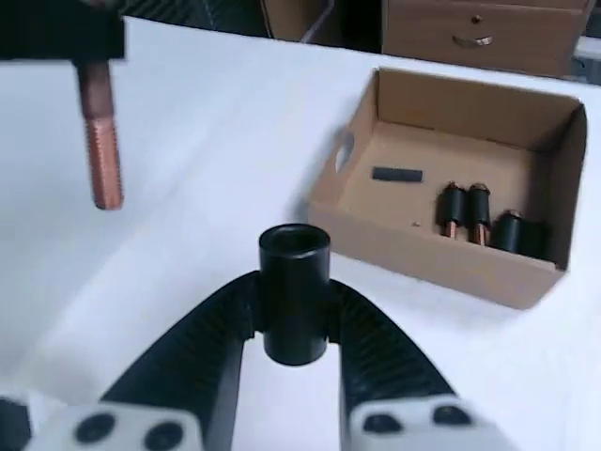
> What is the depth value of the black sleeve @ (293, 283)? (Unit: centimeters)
13 cm
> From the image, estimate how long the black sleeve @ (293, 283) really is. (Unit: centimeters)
5 cm
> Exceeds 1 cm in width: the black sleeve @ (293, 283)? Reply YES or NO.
YES
